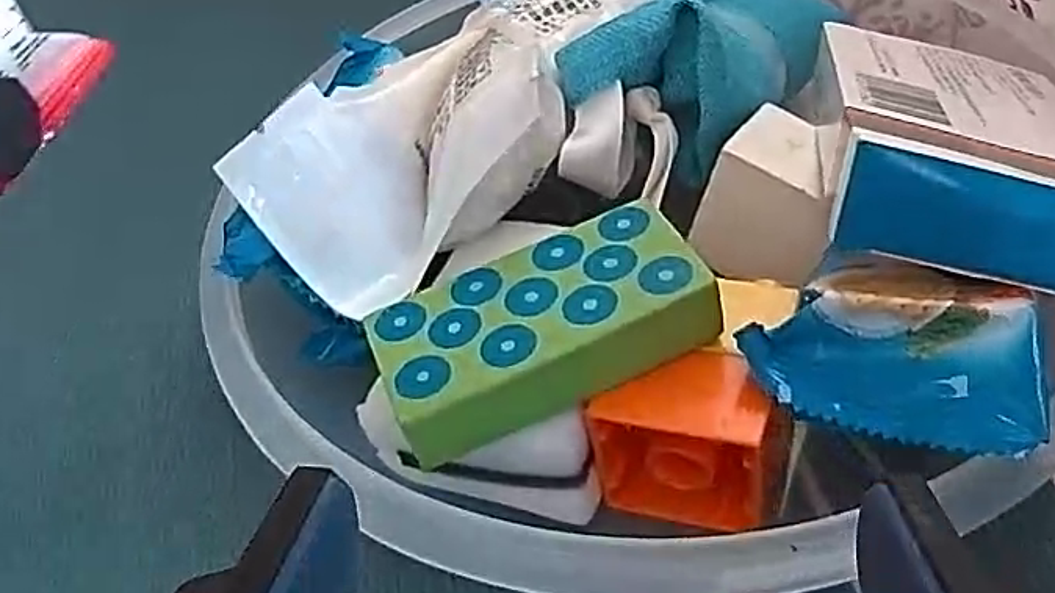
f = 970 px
Operator: Depth of the green block at (500,346) from the viewer? (in centimeters) Leave out the unit.
Robot: 16.2
Operator: The length of the green block at (500,346) is what? (in centimeters) Leave out the unit.
Robot: 5.8
Operator: How far is the green block at (500,346) from the orange brick at (691,445)? (in centimeters) Leave out the unit.
Robot: 3.8
Operator: What depth does the camera see the blue wrapper at (899,354) at? (in centimeters) Leave out the unit.
Robot: 15.3
Operator: From the camera, how far is the orange brick? (in centimeters) Leave out the unit.
Robot: 16.8
